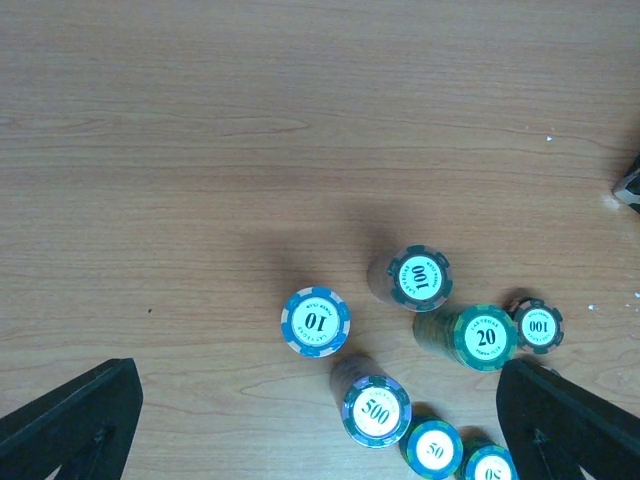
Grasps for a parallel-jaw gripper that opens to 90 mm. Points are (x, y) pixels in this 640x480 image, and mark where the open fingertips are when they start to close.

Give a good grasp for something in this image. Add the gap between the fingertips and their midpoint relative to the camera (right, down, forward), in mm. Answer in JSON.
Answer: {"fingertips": [[327, 427], [403, 367]], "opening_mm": 61, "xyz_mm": [32, 98, 246]}

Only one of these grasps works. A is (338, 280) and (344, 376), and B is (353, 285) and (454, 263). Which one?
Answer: B

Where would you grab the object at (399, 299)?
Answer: [[398, 233], [411, 325]]

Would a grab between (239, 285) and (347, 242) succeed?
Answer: No

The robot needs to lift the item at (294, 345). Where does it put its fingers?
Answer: [[275, 349], [349, 287]]

